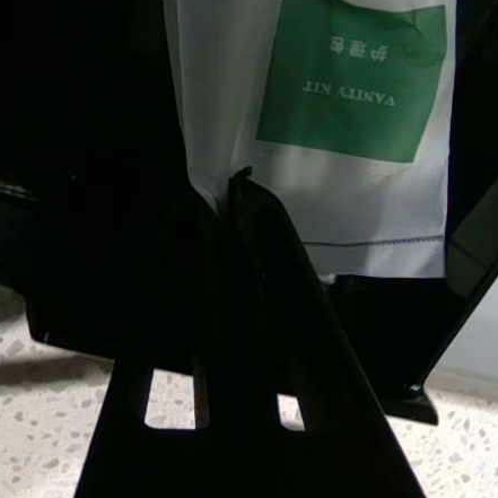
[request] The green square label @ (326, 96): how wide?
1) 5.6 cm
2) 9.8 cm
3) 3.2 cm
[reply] 3) 3.2 cm
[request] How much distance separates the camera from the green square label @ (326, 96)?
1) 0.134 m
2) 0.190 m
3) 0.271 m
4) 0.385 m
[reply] 1) 0.134 m
